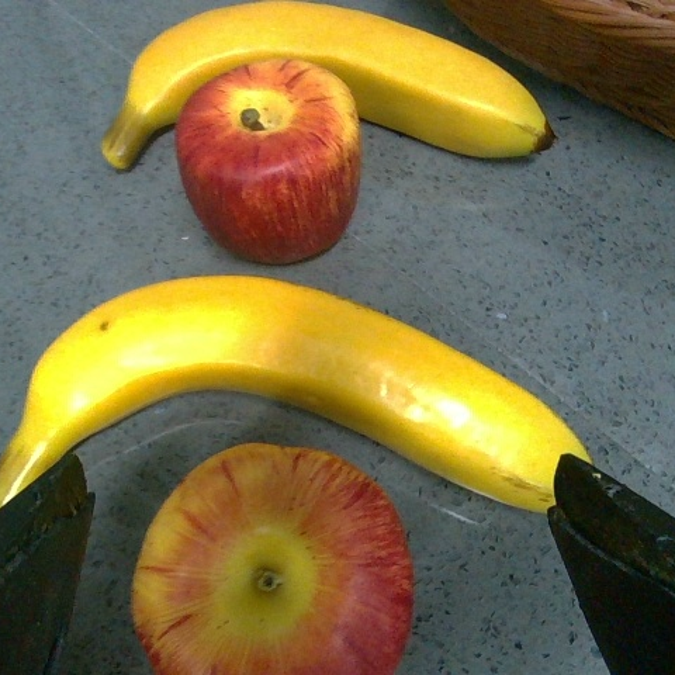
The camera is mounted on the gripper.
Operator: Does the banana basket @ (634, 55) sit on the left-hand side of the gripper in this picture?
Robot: no
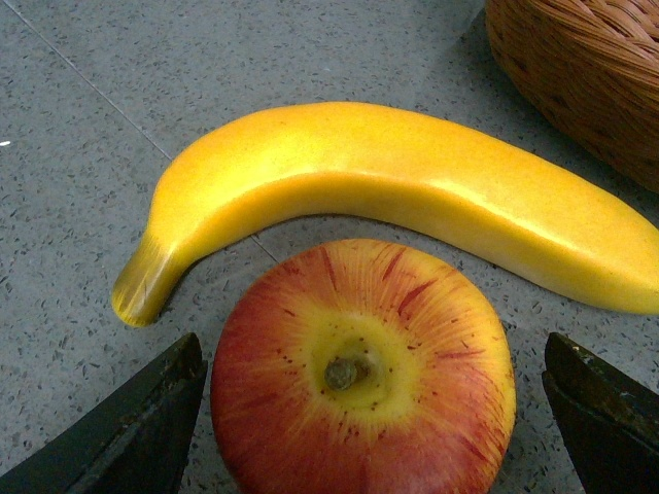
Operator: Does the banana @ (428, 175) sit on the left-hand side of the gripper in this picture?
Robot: no
